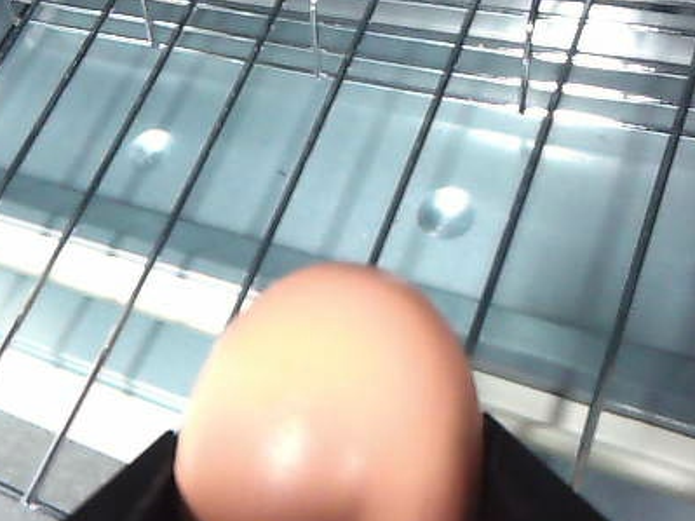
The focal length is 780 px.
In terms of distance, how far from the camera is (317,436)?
0.091 m

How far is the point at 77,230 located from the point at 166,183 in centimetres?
3.4

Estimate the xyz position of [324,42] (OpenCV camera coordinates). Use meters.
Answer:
(-0.007, -0.070, 0.253)

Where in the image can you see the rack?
[277,192]

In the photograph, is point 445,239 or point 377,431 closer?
point 377,431

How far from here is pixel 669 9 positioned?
20.2cm

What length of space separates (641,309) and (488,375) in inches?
1.81

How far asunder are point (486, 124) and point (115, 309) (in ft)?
0.382

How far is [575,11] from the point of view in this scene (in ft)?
0.715

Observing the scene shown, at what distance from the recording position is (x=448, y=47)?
9.49 inches

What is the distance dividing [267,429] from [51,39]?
0.241 m

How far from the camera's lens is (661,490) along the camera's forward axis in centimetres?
16.0

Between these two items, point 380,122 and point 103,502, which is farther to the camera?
point 380,122

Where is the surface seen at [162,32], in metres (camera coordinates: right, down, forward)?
(-0.065, -0.081, 0.276)

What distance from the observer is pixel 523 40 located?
0.225 m

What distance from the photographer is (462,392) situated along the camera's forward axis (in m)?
0.102

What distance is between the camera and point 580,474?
137 mm
